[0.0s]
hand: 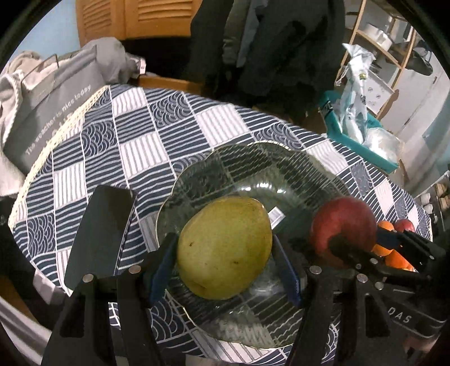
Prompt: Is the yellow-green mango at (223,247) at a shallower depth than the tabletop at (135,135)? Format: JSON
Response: {"result": true}

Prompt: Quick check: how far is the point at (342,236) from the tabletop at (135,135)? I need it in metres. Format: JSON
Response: {"result_m": 0.324}

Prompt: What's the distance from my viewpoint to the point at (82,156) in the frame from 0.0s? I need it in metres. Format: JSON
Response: {"result_m": 0.226}

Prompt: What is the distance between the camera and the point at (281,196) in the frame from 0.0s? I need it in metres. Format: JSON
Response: {"result_m": 0.244}

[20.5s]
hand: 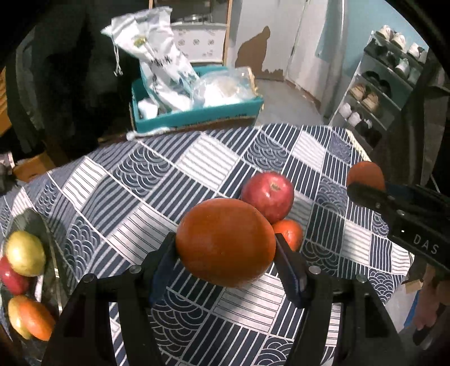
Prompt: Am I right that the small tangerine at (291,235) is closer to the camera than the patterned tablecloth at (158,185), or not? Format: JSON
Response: {"result": true}

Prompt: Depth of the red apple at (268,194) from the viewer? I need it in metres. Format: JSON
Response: {"result_m": 0.195}

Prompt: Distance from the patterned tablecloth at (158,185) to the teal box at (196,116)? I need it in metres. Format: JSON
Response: {"result_m": 0.231}

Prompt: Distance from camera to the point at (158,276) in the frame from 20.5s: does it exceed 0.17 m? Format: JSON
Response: {"result": false}

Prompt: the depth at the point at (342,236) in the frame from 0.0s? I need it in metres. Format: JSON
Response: {"result_m": 0.116}

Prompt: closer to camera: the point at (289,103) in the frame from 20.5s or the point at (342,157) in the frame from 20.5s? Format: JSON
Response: {"result": "point at (342,157) in the frame from 20.5s"}

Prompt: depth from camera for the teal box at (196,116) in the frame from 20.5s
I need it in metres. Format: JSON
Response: {"result_m": 0.387}

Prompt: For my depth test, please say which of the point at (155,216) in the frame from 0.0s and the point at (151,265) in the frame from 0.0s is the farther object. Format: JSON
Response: {"result": "point at (155,216) in the frame from 0.0s"}

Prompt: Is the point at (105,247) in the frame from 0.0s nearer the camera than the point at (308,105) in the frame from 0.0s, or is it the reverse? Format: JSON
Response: {"result": "point at (105,247) in the frame from 0.0s"}

